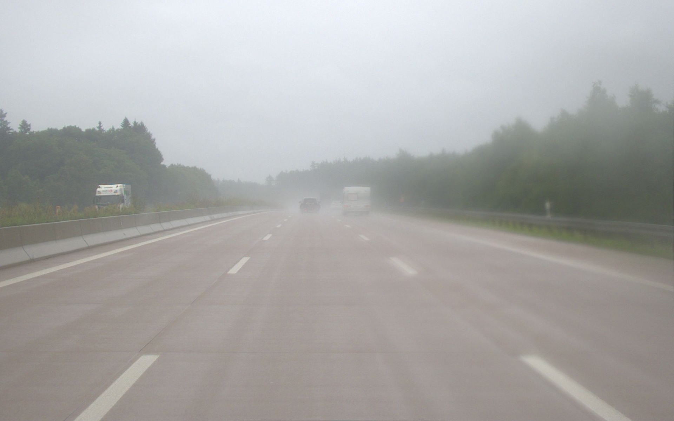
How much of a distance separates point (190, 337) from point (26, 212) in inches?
767

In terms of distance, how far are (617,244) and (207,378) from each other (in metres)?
27.2

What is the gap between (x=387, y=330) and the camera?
13548mm

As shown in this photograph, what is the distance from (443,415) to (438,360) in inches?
104

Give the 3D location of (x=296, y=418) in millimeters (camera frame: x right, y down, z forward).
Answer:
(-263, 1429, 8167)

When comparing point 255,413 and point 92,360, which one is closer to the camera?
point 255,413

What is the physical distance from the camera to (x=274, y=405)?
876 cm

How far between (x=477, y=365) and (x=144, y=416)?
3638 mm

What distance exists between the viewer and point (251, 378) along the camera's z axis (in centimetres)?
980

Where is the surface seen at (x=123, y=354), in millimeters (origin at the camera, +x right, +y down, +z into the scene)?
(-2014, 1401, 11434)

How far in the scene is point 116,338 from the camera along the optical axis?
12657 millimetres

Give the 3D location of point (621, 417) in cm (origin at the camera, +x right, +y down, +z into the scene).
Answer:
(198, 146, 834)

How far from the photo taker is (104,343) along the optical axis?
40.3 ft

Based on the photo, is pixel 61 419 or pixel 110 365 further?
pixel 110 365

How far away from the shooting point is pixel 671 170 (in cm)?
7283

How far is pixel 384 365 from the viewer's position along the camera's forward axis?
10689 mm

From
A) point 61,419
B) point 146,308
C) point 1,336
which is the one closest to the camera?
point 61,419

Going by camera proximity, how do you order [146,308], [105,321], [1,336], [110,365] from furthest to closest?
[146,308] → [105,321] → [1,336] → [110,365]

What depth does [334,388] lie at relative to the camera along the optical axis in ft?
31.4

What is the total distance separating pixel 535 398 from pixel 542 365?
1.76 meters

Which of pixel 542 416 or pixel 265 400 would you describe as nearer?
pixel 542 416

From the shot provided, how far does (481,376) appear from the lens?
10192 mm

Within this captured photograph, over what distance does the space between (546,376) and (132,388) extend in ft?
11.1
